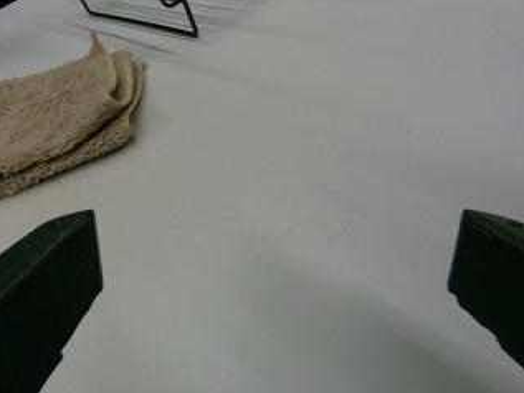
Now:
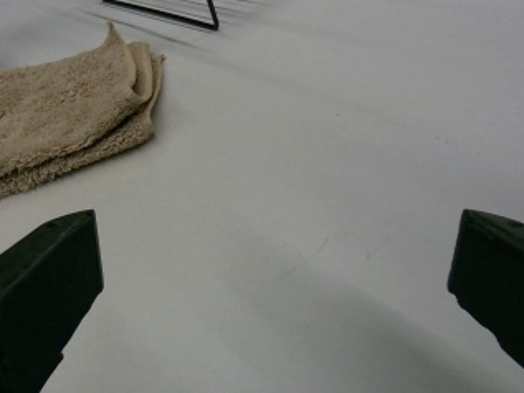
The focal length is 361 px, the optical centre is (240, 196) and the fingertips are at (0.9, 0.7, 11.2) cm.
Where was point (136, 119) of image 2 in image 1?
[116, 123]
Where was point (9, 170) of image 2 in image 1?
out of view
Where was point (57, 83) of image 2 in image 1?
[42, 92]
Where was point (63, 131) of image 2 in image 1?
[46, 136]
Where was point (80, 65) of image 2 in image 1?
[64, 74]
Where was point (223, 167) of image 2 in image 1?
[199, 165]
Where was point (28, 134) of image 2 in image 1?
[14, 141]
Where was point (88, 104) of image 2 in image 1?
[71, 111]
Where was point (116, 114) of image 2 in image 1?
[95, 119]
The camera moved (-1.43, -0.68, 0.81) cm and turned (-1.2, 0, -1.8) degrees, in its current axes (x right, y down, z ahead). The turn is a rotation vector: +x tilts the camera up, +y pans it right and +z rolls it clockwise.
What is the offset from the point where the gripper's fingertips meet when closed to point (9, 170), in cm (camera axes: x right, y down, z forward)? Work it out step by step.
Match in image 1: out of view, so can't triangulate
Depth by eye ≈ 21.6 cm
Right of the camera ≈ -14.0 cm
Down from the camera ≈ -1.5 cm
From the fingertips = (right, down, depth) - fingertips = (-14.0, -1.5, 21.6) - (0.9, 0.7, 11.2) = (-14.9, -2.2, 10.4) cm
If I closed now, would that point be between the fingertips? no
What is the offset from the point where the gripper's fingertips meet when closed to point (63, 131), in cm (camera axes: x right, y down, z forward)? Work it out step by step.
Match in image 1: (46, 136)
Lens distortion: small
With the camera's turn undone = (46, 136) rotated by (1.2, 0, 1.8) degrees = (47, 122)
Shift in x = 47 - 63 = -16 px
Pixels from centre = 47 - 240 = -193 px
Depth = (focal length × move right - pixels from centre × move ahead) / shift = (361 × (-1.43) - (-193) × 0.81) / (-16) = (-516.23 - (-156.33)) / (-16) = -359.9 / (-16) = 22.5 cm
Right of the camera = (x - centre x) × depth / focal length = (63 - 240) × 22.5 / 361 = -11.0 cm
Down from the camera = (y - centre y) × depth / focal length = (131 - 196) × 22.5 / 361 = -4.1 cm
From the fingertips = (right, down, depth) - fingertips = (-11.0, -4.1, 22.5) - (0.9, 0.7, 11.2) = (-11.9, -4.8, 11.3) cm
If I closed now, would that point be between the fingertips? no
